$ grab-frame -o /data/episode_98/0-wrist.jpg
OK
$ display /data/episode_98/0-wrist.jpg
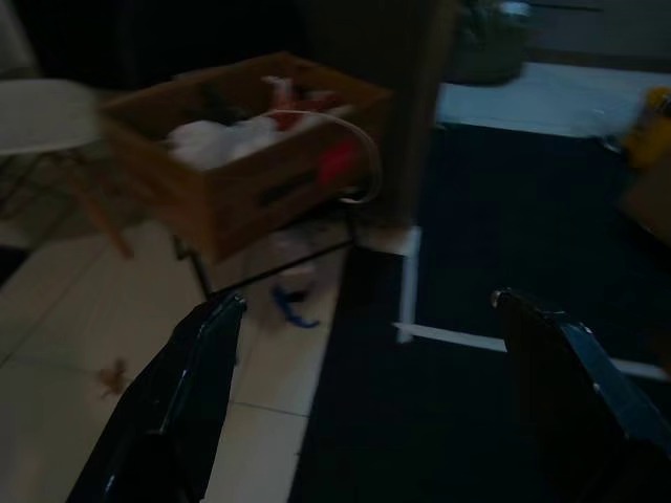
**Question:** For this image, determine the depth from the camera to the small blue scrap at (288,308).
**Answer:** It's 1104 millimetres away.

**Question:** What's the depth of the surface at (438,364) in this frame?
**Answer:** Roughly 990 millimetres from the viewpoint.

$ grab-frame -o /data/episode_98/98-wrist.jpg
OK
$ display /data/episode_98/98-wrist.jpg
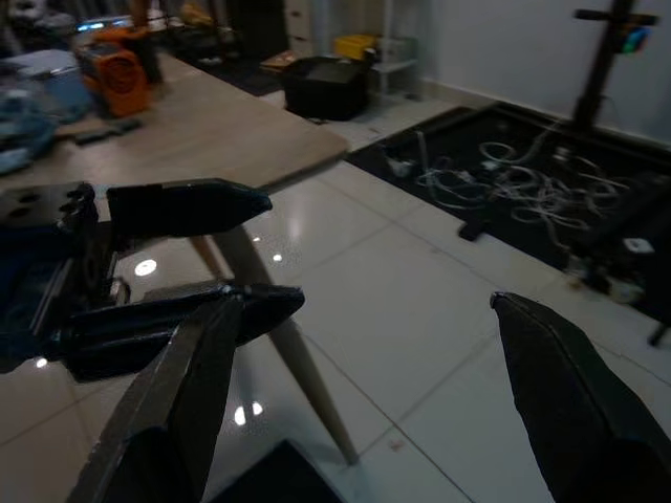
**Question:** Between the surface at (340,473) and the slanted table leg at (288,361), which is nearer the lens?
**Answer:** Going with the slanted table leg at (288,361).

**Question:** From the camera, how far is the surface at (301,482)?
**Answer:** It's about 846 millimetres away.

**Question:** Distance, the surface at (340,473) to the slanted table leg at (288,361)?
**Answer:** 330 millimetres or so.

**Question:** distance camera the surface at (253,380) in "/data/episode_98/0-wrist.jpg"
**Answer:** Close to 962 millimetres.

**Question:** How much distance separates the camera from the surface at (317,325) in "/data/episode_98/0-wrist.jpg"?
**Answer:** Somewhere near 1071 millimetres.

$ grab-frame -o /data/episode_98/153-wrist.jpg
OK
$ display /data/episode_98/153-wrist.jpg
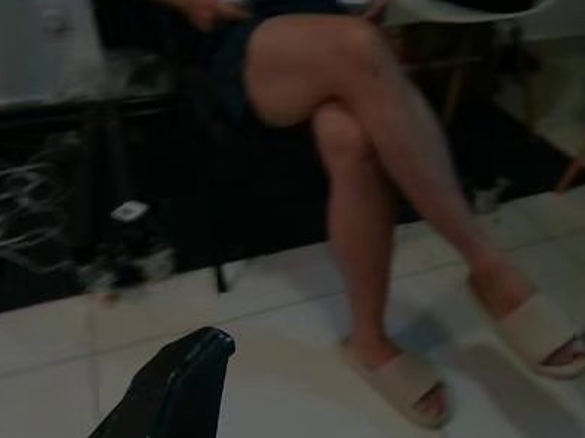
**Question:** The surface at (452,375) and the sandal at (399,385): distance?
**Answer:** Straight line: 142 millimetres.

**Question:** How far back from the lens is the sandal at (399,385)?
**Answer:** I'd estimate 1008 millimetres.

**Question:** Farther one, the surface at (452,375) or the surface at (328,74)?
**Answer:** Probably the surface at (452,375).

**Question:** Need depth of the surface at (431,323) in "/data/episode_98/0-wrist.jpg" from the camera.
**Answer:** Looks like 1077 millimetres.

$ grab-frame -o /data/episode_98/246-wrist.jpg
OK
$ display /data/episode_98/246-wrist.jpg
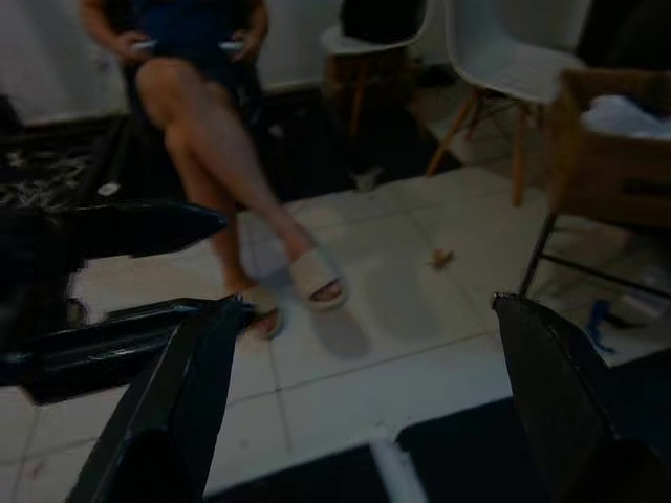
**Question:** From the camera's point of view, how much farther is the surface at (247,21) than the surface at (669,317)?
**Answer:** Something like 237 millimetres.

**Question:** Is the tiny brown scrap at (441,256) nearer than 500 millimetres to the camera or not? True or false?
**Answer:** False.

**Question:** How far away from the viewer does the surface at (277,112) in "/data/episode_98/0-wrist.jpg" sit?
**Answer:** 785 millimetres from the camera.

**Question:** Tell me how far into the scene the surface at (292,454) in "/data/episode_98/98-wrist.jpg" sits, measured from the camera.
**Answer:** I'd estimate 887 millimetres.

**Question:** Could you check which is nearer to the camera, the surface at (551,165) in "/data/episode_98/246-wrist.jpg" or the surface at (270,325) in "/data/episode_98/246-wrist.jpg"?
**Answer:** The surface at (551,165) in "/data/episode_98/246-wrist.jpg" is nearer.

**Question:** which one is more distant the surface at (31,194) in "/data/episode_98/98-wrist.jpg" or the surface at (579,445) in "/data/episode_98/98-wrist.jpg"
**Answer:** The surface at (31,194) in "/data/episode_98/98-wrist.jpg" is the farther one.

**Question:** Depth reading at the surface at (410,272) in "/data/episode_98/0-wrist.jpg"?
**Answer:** The depth is 1205 millimetres.

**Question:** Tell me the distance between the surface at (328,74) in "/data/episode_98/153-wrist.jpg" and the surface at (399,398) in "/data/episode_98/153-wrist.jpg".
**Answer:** Close to 545 millimetres.

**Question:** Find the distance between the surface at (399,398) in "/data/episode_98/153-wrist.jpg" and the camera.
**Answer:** About 1005 millimetres from the camera.

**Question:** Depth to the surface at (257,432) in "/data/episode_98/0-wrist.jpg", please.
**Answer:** Somewhere near 880 millimetres.

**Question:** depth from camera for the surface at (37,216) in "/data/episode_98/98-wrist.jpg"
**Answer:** Estimated at 137 millimetres.

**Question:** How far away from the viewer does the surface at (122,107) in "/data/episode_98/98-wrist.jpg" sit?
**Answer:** Roughly 608 millimetres from the viewpoint.

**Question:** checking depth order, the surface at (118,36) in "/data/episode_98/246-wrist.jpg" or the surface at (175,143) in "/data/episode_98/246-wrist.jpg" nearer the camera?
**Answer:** It looks like the surface at (175,143) in "/data/episode_98/246-wrist.jpg" is nearer.

